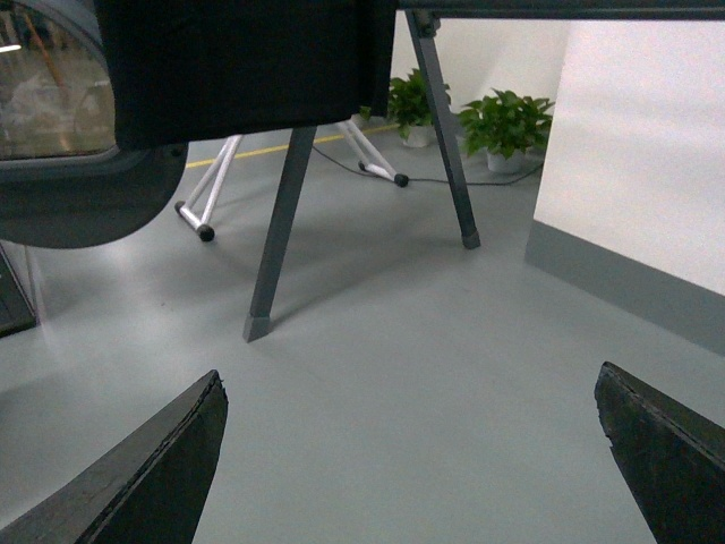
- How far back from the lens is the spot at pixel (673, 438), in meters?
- About 0.077 m
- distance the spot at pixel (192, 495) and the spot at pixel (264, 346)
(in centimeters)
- About 87.3 cm
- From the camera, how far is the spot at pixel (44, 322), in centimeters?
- About 102.3 cm
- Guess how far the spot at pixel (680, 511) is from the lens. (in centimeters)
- About 7.7 cm
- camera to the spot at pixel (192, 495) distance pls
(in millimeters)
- About 85 mm
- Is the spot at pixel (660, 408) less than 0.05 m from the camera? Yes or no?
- No
